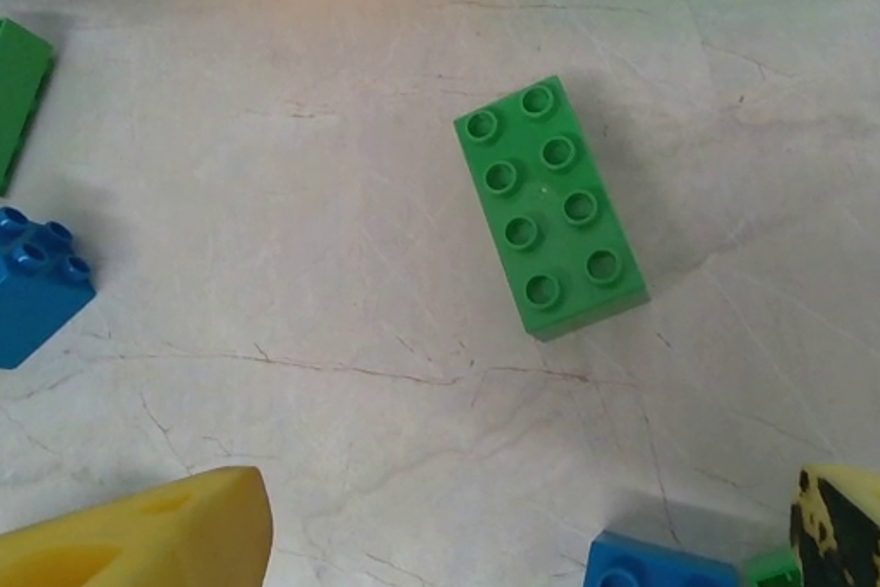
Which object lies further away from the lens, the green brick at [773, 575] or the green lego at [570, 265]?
The green lego

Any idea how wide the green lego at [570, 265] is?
0.030m

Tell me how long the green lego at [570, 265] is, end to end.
0.065m

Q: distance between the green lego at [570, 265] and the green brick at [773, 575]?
0.080m

